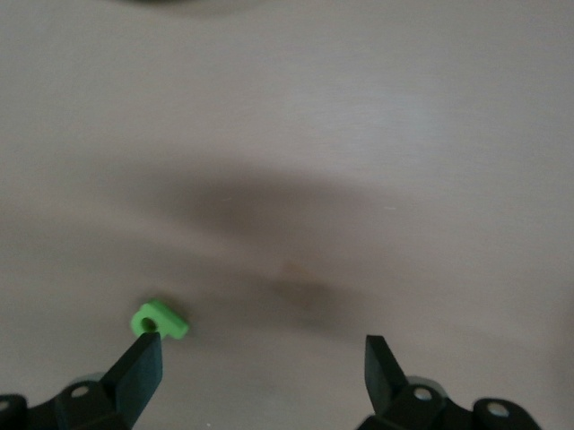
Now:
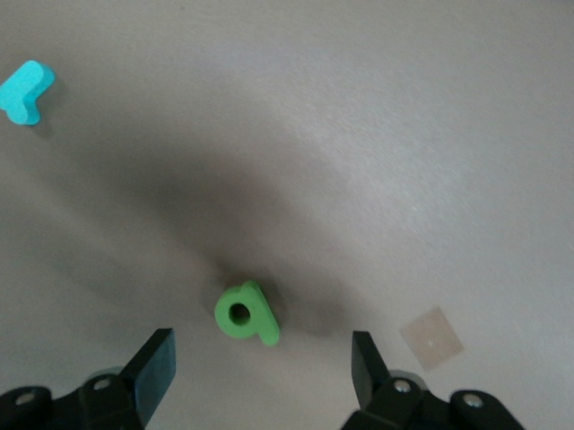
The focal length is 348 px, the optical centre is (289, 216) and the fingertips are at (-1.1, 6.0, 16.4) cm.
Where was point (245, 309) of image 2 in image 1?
[156, 320]
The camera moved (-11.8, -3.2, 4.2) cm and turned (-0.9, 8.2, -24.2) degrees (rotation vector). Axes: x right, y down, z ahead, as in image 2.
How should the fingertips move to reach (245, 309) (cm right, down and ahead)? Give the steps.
Match in image 1: (156, 320)
Lens distortion: small
Without the rotation = (156, 320) rotated by (0.9, -8.2, 24.2) degrees = (64, 243)
Disparity in x = 64 − 245 = -181 px
Pixels from centre = 64 − 289 = -225 px
Depth = (focal length × move right − pixels from centre × move ahead) / disparity = (348 × (-11.8) − (-225) × 4.2) / (-181) = (-4106.4 − (-945)) / (-181) = -3161.4 / (-181) = 17.5 cm
Right of the camera = (x − centre x) × depth / focal length = (245 − 289) × 17.5 / 348 = -2.2 cm
Down from the camera = (y − centre y) × depth / focal length = (309 − 216) × 17.5 / 348 = 4.7 cm
Offset = (right, down, depth) − fingertips = (-2.2, 4.7, 17.5) − (-1.1, 6.0, 16.4) = (-1.1, -1.3, 1.1) cm
If I closed now, would that point be between the fingertips? maybe
